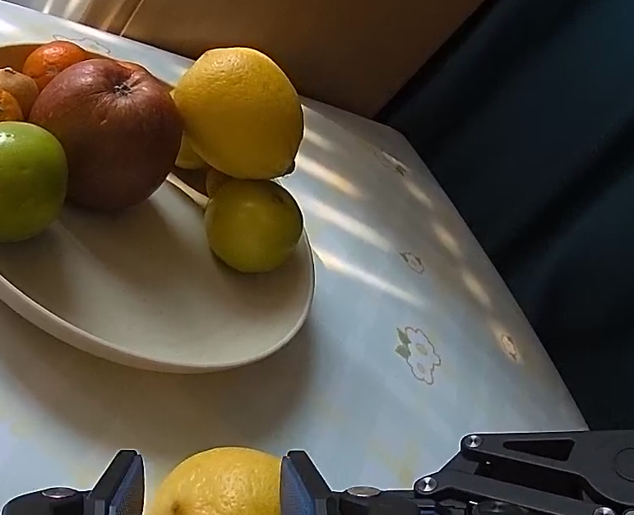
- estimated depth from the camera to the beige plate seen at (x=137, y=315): 24.2 cm
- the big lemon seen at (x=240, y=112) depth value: 26.1 cm
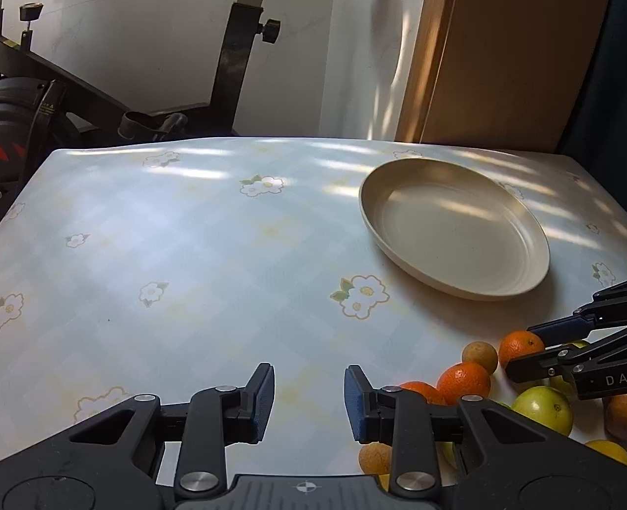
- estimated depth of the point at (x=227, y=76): 69.5 cm
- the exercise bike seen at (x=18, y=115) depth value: 58.1 cm
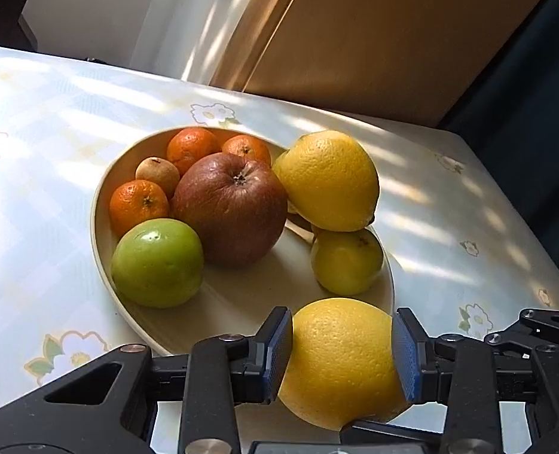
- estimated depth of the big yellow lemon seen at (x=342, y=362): 15.1 cm
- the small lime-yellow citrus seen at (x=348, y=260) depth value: 27.6 cm
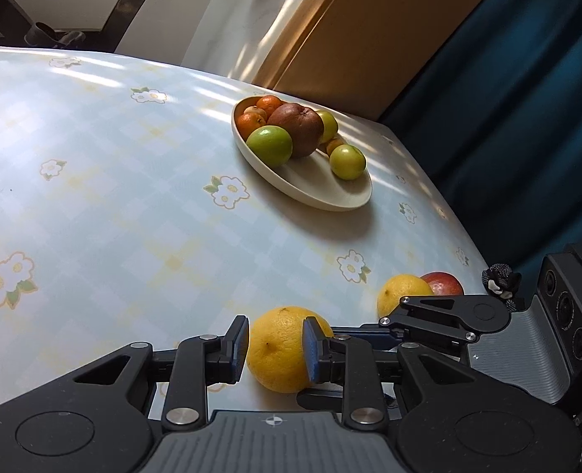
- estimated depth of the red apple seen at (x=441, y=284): 31.0 cm
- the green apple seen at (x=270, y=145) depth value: 30.5 cm
